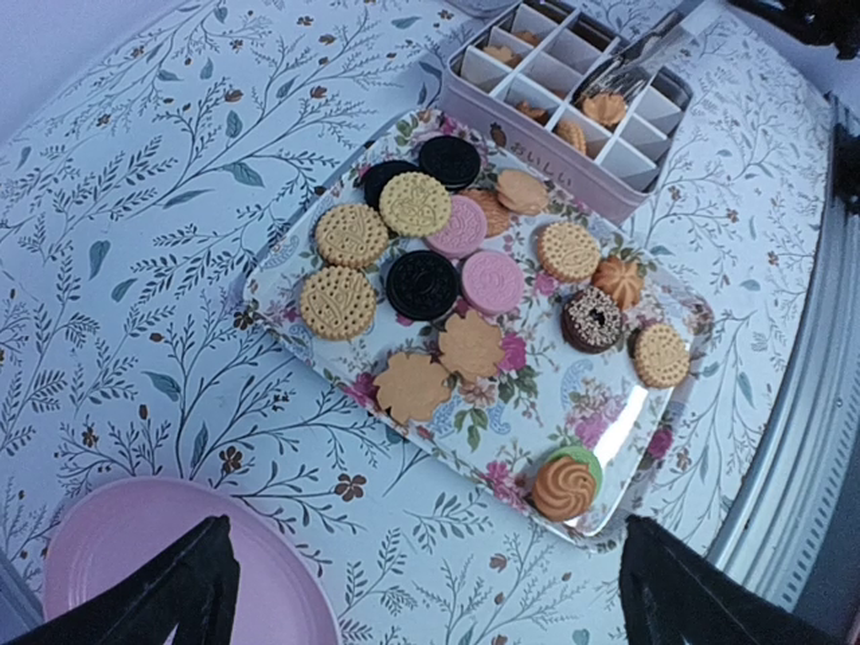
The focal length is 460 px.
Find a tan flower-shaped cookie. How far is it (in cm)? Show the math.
Pixel: (413, 389)
Edge pixels: (389, 413), (433, 362)
Size in pixels = √((433 - 389)² + (413 - 362)²) = 67 px
Real size ≈ 4.0 cm
Distance from the camera = focal length × real size / size in pixels = 460 × 4.0 / 67 = 27.5 cm
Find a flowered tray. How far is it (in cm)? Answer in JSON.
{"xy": [554, 395], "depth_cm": 29.1}
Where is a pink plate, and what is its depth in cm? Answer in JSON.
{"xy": [121, 524], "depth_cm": 21.9}
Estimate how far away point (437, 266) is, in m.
0.293
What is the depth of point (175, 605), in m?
0.064
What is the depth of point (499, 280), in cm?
30.2
